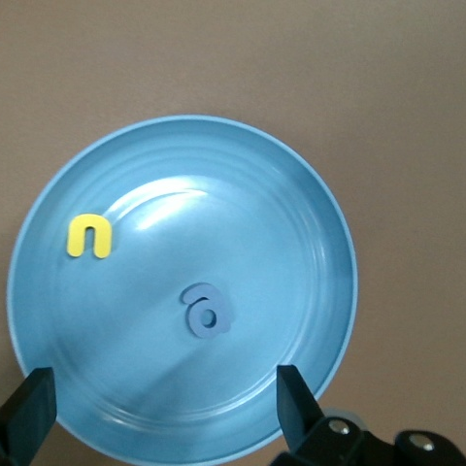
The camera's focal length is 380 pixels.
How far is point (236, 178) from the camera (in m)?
0.23
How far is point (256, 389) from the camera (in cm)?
23.4
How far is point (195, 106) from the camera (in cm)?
23.1
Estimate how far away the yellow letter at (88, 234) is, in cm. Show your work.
Physical span ≈ 2.3 cm
Edge pixels: (68, 234), (111, 236)
Apparent span = √((111 - 68)² + (236 - 234)²) = 43 px
Distance from the camera = focal length × physical span / apparent span = 380 × 2.3 / 43 = 20.3 cm
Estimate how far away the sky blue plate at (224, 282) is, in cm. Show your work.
Physical span ≈ 19.6 cm
Edge pixels: (8, 290), (356, 290)
Apparent span = 356 - 8 = 348 px
Distance from the camera = focal length × physical span / apparent span = 380 × 19.6 / 348 = 21.4 cm
